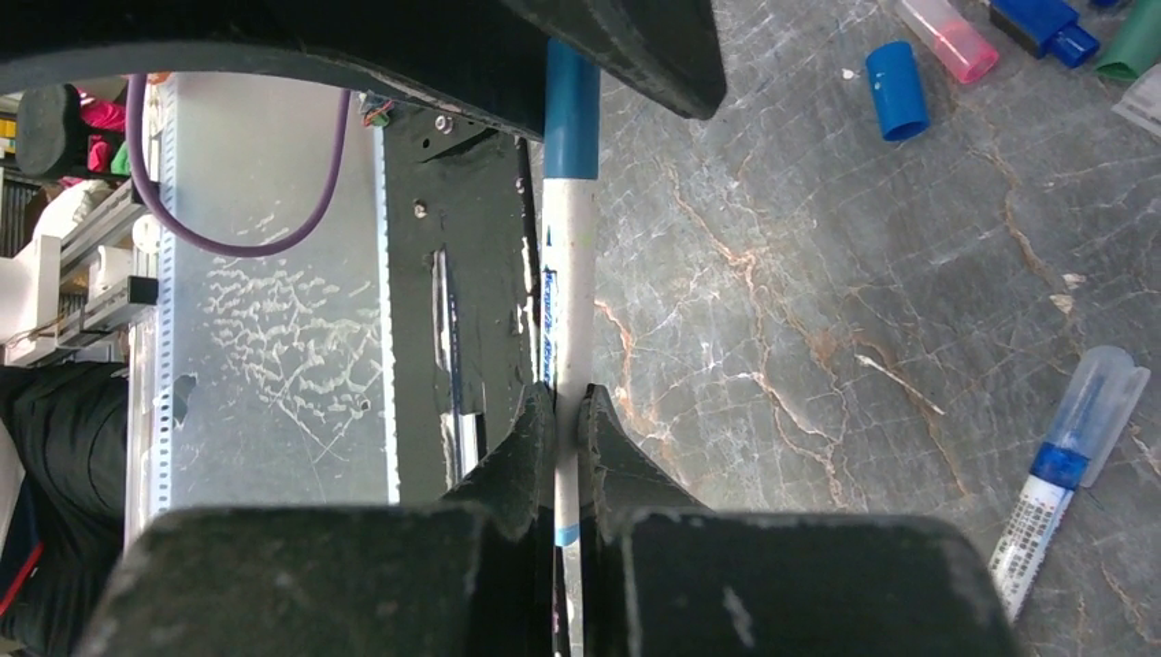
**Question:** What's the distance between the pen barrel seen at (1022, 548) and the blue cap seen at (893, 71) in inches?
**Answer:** 6.3

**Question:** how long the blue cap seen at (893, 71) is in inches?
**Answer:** 1.3

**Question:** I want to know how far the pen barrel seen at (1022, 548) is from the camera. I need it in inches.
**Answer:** 7.0

